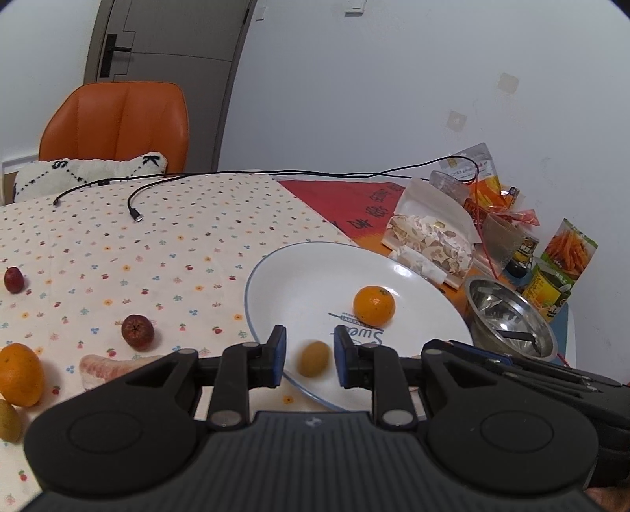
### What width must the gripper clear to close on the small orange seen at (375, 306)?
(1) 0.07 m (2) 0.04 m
(2)

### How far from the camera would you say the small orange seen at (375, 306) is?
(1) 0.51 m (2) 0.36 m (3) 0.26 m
(3)

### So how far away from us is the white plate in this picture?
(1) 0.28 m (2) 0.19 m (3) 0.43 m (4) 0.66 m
(1)

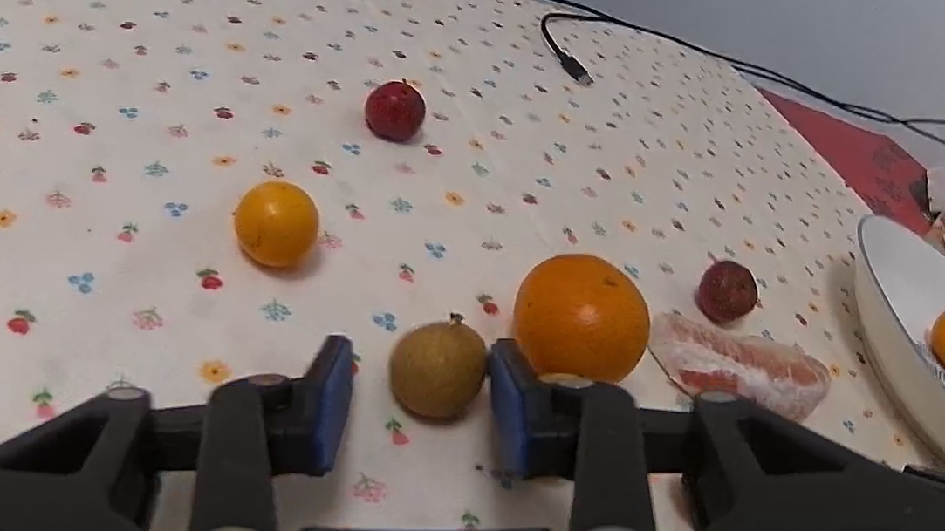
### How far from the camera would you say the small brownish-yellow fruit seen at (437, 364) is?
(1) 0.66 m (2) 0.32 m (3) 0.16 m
(3)

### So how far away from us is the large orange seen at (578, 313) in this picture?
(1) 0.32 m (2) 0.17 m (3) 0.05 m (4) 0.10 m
(2)

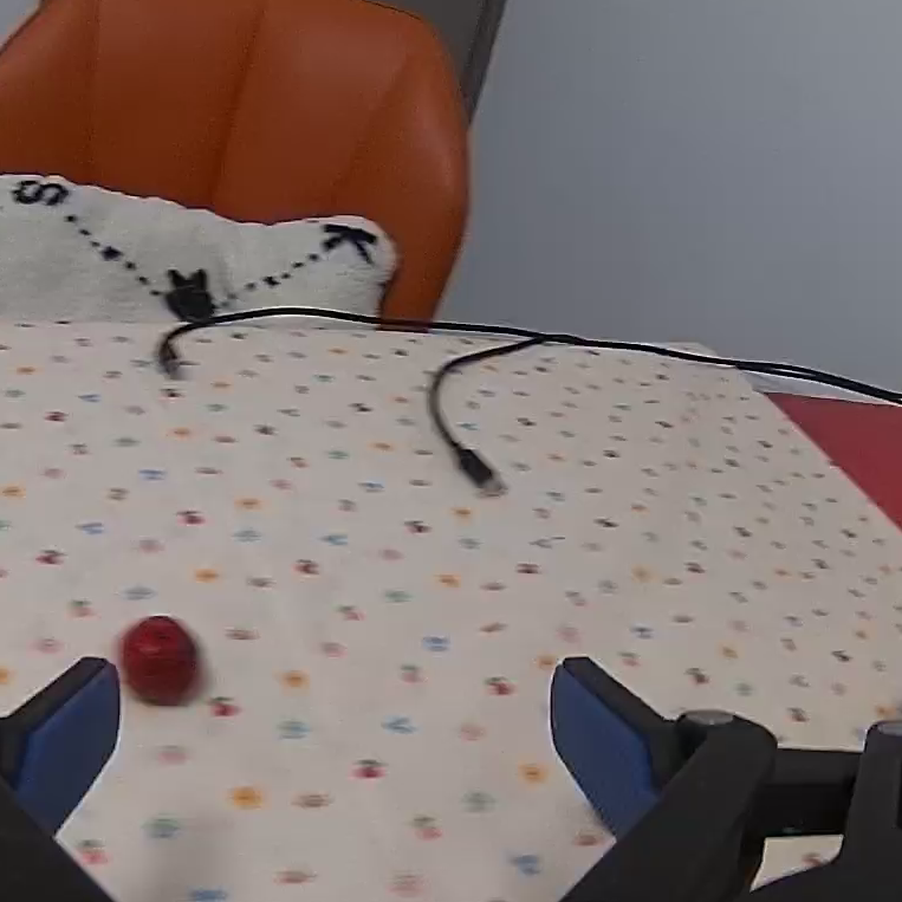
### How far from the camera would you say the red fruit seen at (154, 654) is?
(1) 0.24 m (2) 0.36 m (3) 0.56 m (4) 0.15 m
(1)

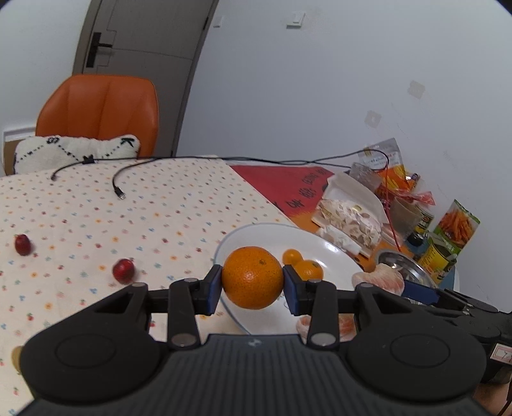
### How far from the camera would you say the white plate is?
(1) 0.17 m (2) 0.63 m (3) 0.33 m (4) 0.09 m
(3)

